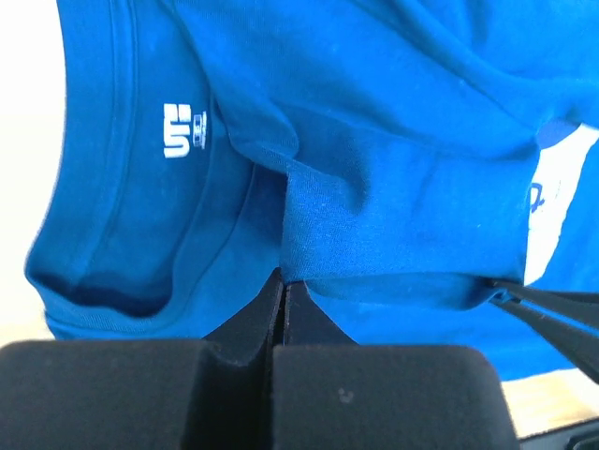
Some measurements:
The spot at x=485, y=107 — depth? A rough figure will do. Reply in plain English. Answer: The distance from the camera to the spot at x=485, y=107 is 202 mm.
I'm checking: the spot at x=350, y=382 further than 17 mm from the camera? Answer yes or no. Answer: yes
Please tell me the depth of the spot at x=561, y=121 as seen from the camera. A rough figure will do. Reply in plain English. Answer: The depth of the spot at x=561, y=121 is 256 mm.
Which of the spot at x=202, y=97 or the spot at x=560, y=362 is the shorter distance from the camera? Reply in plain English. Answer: Between the spot at x=202, y=97 and the spot at x=560, y=362, the one that comes first in depth is the spot at x=202, y=97.
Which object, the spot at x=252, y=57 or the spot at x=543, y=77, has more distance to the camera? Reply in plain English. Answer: Of the spot at x=252, y=57 and the spot at x=543, y=77, the one sitting further away is the spot at x=543, y=77.
